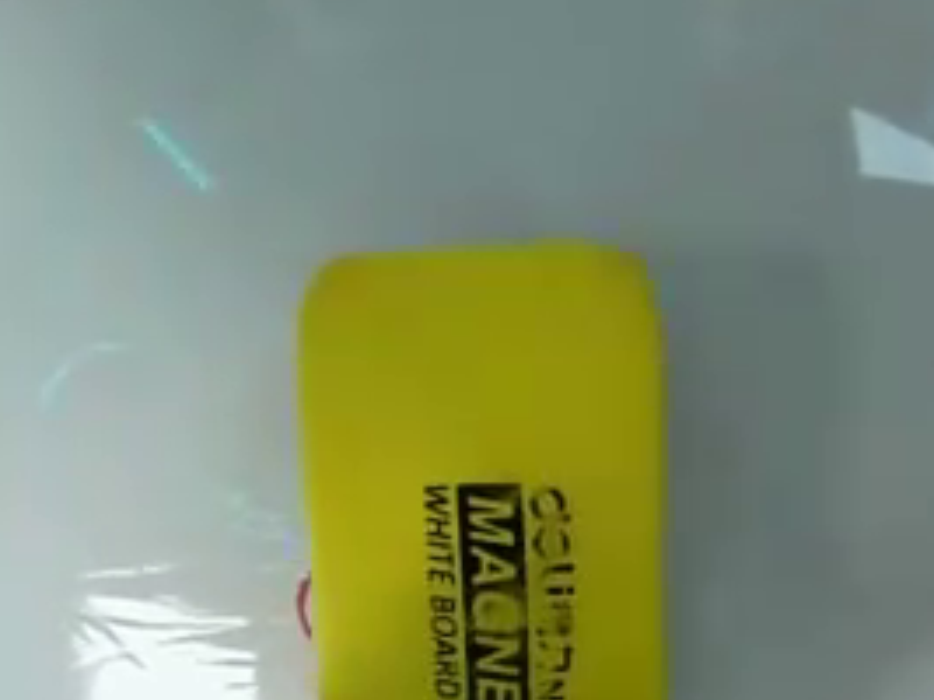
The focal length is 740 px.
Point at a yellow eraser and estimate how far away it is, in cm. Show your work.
Pixel: (484, 386)
Opposite edges: (315, 614), (657, 599)
Size in the image = sqrt((657 - 315)^2 + (614 - 599)^2) = 342 px
Real size: about 4.3 cm
Depth = focal length * real size / size in the image = 740 * 4.3 / 342 = 9.3 cm
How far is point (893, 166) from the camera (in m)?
0.12
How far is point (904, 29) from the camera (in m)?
0.12
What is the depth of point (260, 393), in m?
0.12
